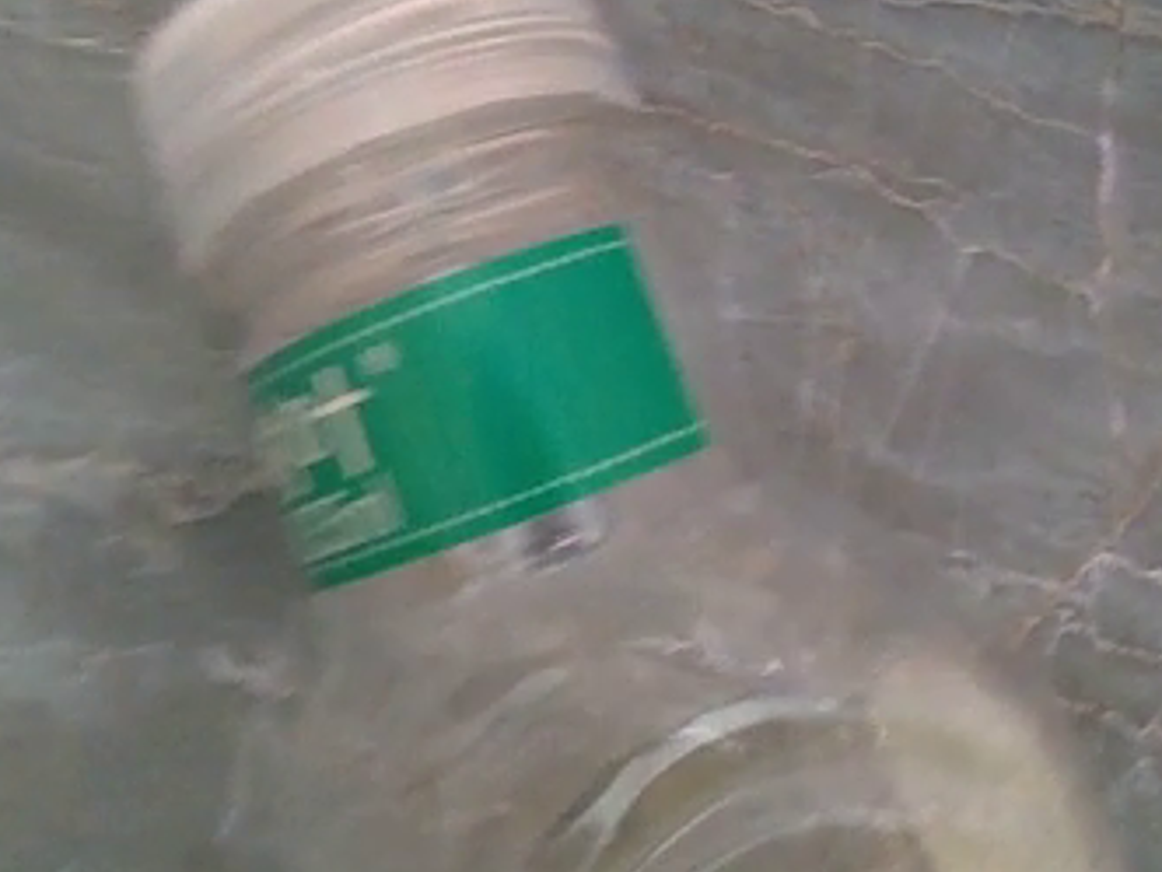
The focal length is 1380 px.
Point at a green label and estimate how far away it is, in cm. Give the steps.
Position in the image: (502, 390)
Edge pixels: (280, 479), (661, 329)
Apparent size = sqrt((661 - 280)^2 + (479 - 329)^2) = 409 px
Actual size ≈ 3.1 cm
Distance = focal length * actual size / apparent size = 1380 * 3.1 / 409 = 10.5 cm
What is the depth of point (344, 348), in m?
0.102
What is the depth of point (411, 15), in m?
0.103
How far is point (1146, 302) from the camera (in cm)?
17.1
